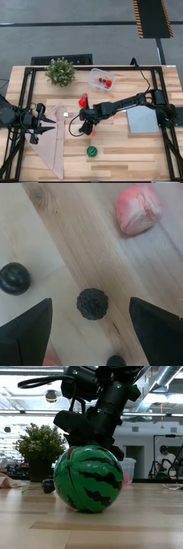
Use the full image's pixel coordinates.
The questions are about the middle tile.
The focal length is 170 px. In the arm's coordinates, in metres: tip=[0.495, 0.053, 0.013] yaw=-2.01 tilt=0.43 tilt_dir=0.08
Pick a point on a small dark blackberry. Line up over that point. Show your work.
Small dark blackberry: at (92, 304)
Going straight down, the gripper lands at: (92, 301)
Offset right in the image ≈ 0.000 m
Offset up in the image ≈ -0.002 m
Image right, in the arm's axes = (cos(yaw), sin(yaw)) = (cos(-2.01), sin(-2.01)) = (-0.425, -0.905)
Image up, in the arm's axes = (-sin(yaw), cos(yaw)) = (0.905, -0.425)
Move = offset right × image right + offset up × image up = 0.000 × (-0.425, -0.905) + (-0.002) × (0.905, -0.425) = (-0.002, 0.001) m
Target = tip + move = (0.495, 0.053) + (-0.002, 0.001) = (0.493, 0.054) m
Distance to move = √((-0.002)² + 0.001²) = 0.002 m
Already lined up (within 0.02 m)? 0.002 < 0.02, so yes
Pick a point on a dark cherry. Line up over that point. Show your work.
Dark cherry: at (14, 278)
Going straight down, the gripper lands at: (92, 301)
Offset right in the image ≈ -0.059 m
Offset up in the image ≈ 0.017 m
Image right, in the arm's axes = (cos(yaw), sin(yaw)) = (cos(-2.01), sin(-2.01)) = (-0.425, -0.905)
Image up, in the arm's axes = (-sin(yaw), cos(yaw)) = (0.905, -0.425)
Move = offset right × image right + offset up × image up = -0.059 × (-0.425, -0.905) + 0.017 × (0.905, -0.425) = (0.040, 0.046) m
Target = tip + move = (0.495, 0.053) + (0.040, 0.046) = (0.535, 0.099) m
Distance to move = √(0.040² + 0.046²) = 0.061 m
Already lined up (within 0.02 m)? 0.061 ≥ 0.02, so no
